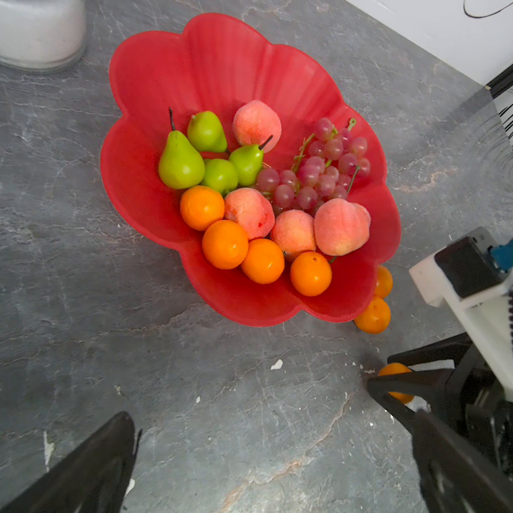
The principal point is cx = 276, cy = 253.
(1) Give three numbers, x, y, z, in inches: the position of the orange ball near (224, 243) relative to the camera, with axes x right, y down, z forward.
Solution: (-1.3, -0.4, 7.6)
